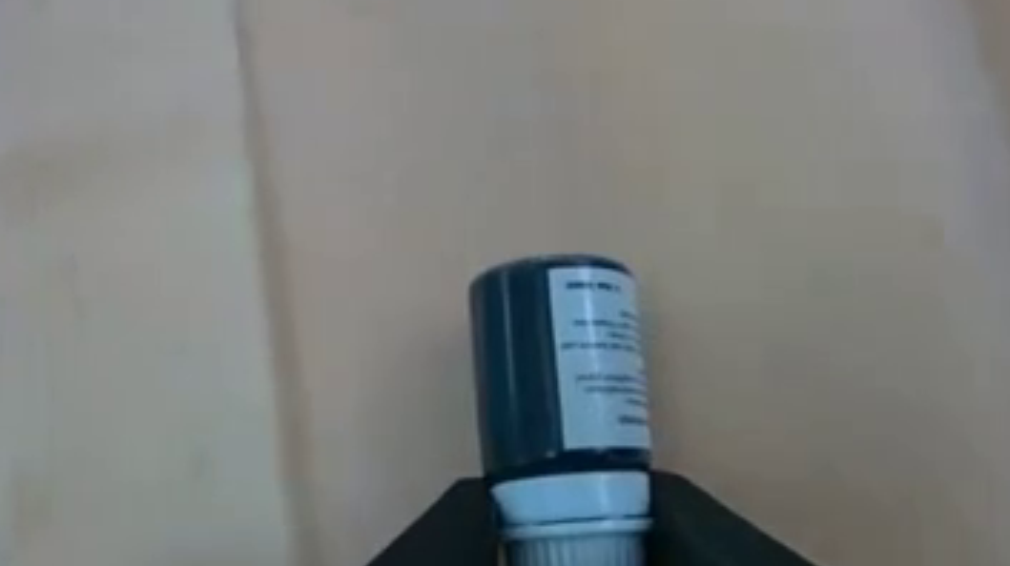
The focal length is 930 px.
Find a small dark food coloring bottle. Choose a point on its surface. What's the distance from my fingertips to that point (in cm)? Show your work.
Where the fingertips would meet: pixel (578, 525), depth: about 11.0 cm
Small dark food coloring bottle: pixel (559, 355), depth: about 9.3 cm
Forward = object depth - fingertip depth = 9.3 - 11.0 = -1.7 cm
Right of the fingertips: about -0.3 cm
Down from the fingertips: about -2.0 cm
Distance = sqrt(forward^2 + right^2 + down^2) = sqrt((-1.7)^2 + (-0.3)^2 + (-2.0)^2) = 2.6 cm
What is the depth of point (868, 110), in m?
0.109
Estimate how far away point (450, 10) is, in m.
0.117
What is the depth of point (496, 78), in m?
0.115
